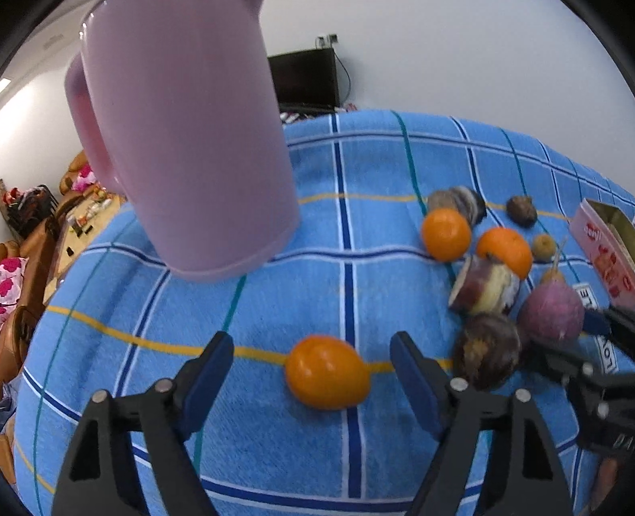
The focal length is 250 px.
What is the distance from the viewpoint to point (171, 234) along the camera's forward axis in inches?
5.73

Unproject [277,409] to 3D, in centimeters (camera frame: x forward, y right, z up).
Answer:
(10.6, -2.0, -7.7)

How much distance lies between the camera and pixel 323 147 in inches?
9.81

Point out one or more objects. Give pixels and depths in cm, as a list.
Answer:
- small orange fruit [326,372]: 9.5 cm
- blue checked cloth [277,457]: 8.8 cm
- tall pink pitcher [185,137]: 10.7 cm

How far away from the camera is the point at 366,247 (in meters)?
0.18

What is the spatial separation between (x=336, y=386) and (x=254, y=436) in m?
0.05

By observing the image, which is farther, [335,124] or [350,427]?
[335,124]

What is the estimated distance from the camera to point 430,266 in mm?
160

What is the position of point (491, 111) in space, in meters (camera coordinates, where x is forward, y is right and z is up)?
(0.858, 0.900, 0.773)

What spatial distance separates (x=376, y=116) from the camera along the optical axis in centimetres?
24.6

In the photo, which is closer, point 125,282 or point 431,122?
point 125,282

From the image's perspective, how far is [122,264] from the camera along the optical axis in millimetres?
174

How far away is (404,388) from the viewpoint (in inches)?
3.43

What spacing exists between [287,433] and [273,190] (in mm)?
151

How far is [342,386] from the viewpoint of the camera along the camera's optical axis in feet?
0.31

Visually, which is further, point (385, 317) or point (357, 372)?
point (385, 317)

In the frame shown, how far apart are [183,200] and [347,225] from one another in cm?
12.6

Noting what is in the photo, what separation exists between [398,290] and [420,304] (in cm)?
1.7
